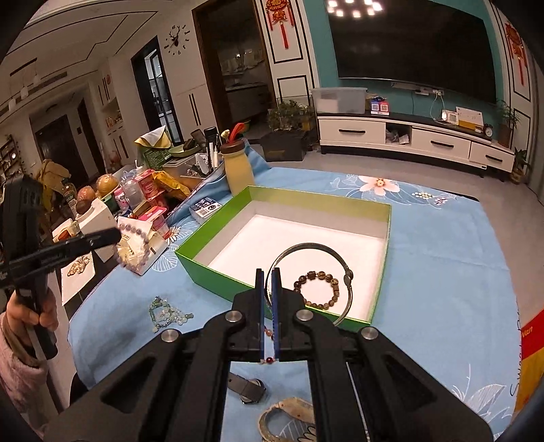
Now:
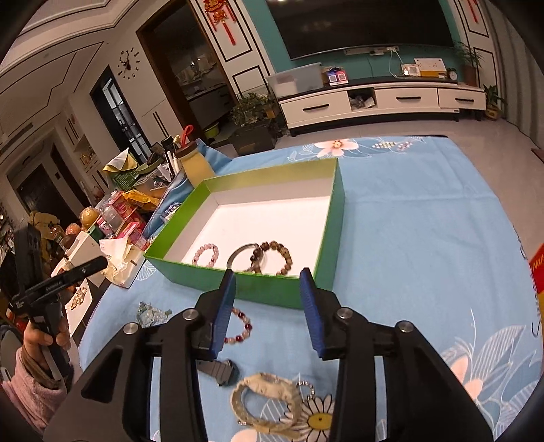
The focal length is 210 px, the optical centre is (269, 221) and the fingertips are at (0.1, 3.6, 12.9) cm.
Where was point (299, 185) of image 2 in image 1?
[347, 219]
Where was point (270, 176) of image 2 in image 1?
[318, 202]
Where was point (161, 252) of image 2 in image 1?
[192, 252]
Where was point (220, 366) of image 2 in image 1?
[247, 384]
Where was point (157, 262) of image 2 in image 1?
[184, 261]
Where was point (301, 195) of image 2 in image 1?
[346, 229]
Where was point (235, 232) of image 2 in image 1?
[274, 247]
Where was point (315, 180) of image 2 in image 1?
[367, 221]
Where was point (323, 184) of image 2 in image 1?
[374, 226]
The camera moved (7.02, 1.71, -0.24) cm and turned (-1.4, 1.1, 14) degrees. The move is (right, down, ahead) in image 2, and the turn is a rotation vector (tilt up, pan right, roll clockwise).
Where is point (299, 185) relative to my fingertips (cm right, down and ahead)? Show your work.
Match in image 1: (347, 219)
Lens distortion: too large to triangulate
Estimated depth ≈ 35.1 cm
Right of the camera = (x − centre x) × depth ÷ focal length = (299 − 269) × 35.1 ÷ 210 = 5.0 cm
Down from the camera = (y − centre y) × depth ÷ focal length = (185 − 221) × 35.1 ÷ 210 = -6.0 cm
From the fingertips = (right, down, depth) − fingertips = (5.0, -6.0, 35.1) − (0.1, 3.6, 12.9) = (4.9, -9.6, 22.2) cm
Would closing now pinch that exact spot? no
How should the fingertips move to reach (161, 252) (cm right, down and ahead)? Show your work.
Match in image 1: (192, 252)
Lens distortion: too large to triangulate
Estimated depth ≈ 32.3 cm
Right of the camera ≈ -18.5 cm
Down from the camera ≈ 5.4 cm
From the fingertips = (right, down, depth) − fingertips = (-18.5, 5.4, 32.3) − (0.1, 3.6, 12.9) = (-18.6, 1.8, 19.4) cm
Would closing now pinch that exact spot? no
